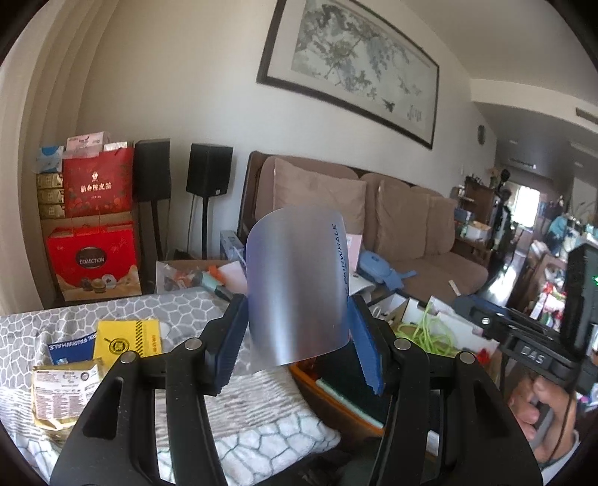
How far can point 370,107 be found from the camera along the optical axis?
52.46 inches

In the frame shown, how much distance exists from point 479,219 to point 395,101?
1894 millimetres

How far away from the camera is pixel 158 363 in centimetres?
6.5

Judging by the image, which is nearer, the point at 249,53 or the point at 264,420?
the point at 264,420

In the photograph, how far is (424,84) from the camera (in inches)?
58.54

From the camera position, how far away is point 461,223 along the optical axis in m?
2.030

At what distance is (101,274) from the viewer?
0.526 meters

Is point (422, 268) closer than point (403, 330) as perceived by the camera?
No

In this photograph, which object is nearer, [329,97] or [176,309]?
[176,309]

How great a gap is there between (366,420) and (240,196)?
3.670ft

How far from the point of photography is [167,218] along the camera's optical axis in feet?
3.241

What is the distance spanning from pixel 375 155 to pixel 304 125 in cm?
60.8

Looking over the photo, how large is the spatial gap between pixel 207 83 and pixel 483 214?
10.106 feet

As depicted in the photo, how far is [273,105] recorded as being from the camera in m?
1.062

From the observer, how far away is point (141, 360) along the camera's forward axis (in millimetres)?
62

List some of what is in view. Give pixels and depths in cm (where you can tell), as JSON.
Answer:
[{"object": "orange-rimmed box", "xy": [336, 404], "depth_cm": 31.2}, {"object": "bendy silver-blue sheet", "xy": [295, 277], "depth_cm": 9.6}, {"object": "yellow packet", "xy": [129, 340], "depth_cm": 27.5}, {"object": "grey patterned cloth", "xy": [187, 310], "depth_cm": 39.5}, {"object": "blue FAIRWHALE pack", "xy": [71, 348]}, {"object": "gold pouch", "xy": [64, 393]}]

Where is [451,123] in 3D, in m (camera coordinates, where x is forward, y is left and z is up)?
(1.851, -1.677, 1.269)

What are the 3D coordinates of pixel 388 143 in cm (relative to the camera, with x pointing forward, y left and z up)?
(151.6, -67.6, 71.9)
